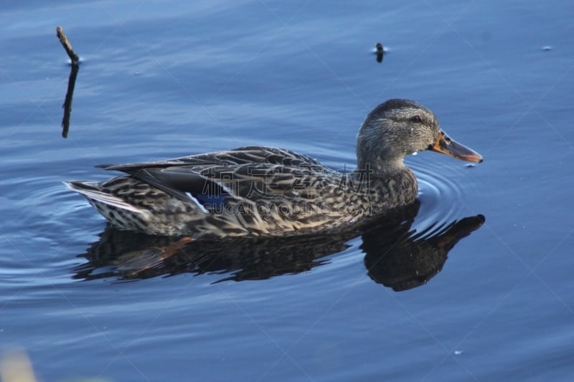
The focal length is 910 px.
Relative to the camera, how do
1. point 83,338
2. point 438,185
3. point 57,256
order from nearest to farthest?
1. point 83,338
2. point 57,256
3. point 438,185

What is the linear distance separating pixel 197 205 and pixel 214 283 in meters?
1.42

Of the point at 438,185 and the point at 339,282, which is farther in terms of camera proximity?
the point at 438,185

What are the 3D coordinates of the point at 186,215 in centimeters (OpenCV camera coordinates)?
(-102, 25, 921)

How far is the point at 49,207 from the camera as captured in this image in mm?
9648

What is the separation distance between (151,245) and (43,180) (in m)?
1.81

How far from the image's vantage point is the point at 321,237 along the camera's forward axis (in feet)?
30.1

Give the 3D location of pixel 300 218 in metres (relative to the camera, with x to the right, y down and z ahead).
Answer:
(0.14, 0.28, 9.27)

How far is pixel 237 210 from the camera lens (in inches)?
363

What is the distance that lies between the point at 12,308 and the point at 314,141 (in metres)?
4.45

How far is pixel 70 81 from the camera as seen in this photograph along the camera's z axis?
1153 centimetres

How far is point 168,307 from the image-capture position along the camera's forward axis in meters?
7.55

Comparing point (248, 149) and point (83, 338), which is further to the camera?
point (248, 149)

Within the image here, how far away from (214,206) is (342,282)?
1902 mm

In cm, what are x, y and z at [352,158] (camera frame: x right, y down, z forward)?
(78, -39, 1072)

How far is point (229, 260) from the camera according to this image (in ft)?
28.2

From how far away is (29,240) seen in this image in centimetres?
888

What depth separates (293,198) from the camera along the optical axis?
30.5 feet

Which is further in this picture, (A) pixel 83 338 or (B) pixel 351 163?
(B) pixel 351 163

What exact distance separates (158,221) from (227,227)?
70 centimetres

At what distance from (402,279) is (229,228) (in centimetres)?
202

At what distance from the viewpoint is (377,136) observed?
10070 millimetres

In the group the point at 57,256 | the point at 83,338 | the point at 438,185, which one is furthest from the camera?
the point at 438,185
